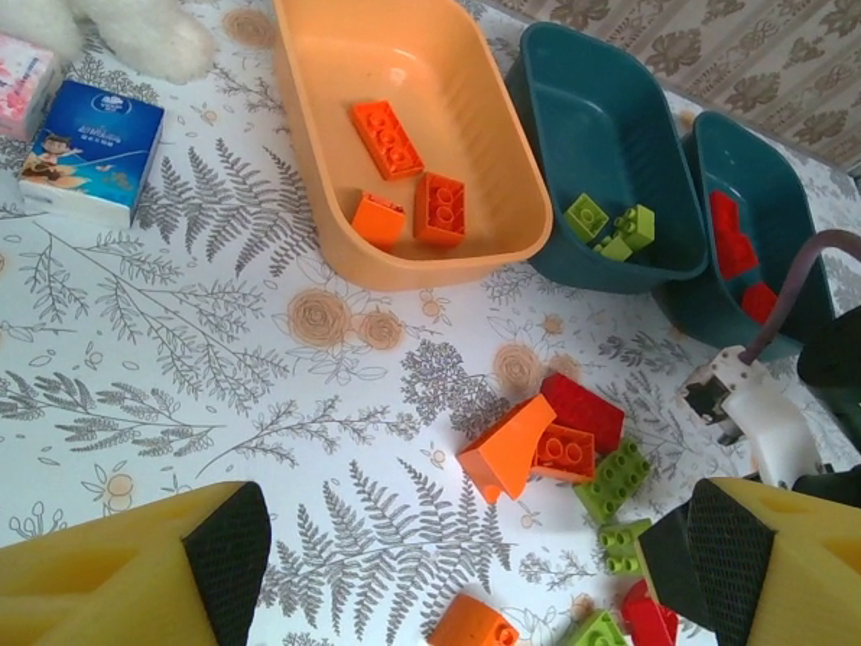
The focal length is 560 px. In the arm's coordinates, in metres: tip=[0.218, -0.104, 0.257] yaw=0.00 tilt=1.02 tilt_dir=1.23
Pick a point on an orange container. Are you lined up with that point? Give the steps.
Orange container: pixel (364, 35)
Where the gripper would land, going straight down: (250, 566)
Gap right in the picture ≈ 0.022 m
Gap up in the picture ≈ 0.388 m
Picture right, in the arm's axes = (cos(yaw), sin(yaw)) = (cos(0.00), sin(0.00)) = (1.000, 0.000)
Picture up, in the arm's axes = (-sin(yaw), cos(yaw)) = (0.000, 1.000)
Move = gap right × picture right + gap up × picture up = 0.022 × (1.000, 0.000) + 0.388 × (0.000, 1.000) = (0.022, 0.388) m
New position = tip + move = (0.218, -0.104) + (0.022, 0.388) = (0.240, 0.284) m
Distance to move = √(0.022² + 0.388²) = 0.389 m
Lined up (within 0.02 m)? 0.389 ≥ 0.02, so no
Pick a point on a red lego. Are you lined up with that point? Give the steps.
Red lego: pixel (582, 411)
Where the gripper would land, going straight down: (250, 566)
Gap right in the picture ≈ 0.206 m
Gap up in the picture ≈ 0.101 m
Picture right, in the arm's axes = (cos(yaw), sin(yaw)) = (cos(0.00), sin(0.00)) = (1.000, 0.000)
Picture up, in the arm's axes = (-sin(yaw), cos(yaw)) = (0.000, 1.000)
Move = gap right × picture right + gap up × picture up = 0.206 × (1.000, 0.000) + 0.101 × (0.000, 1.000) = (0.206, 0.101) m
New position = tip + move = (0.218, -0.104) + (0.206, 0.101) = (0.424, -0.003) m
Distance to move = √(0.206² + 0.101²) = 0.229 m
Lined up (within 0.02 m)? 0.229 ≥ 0.02, so no
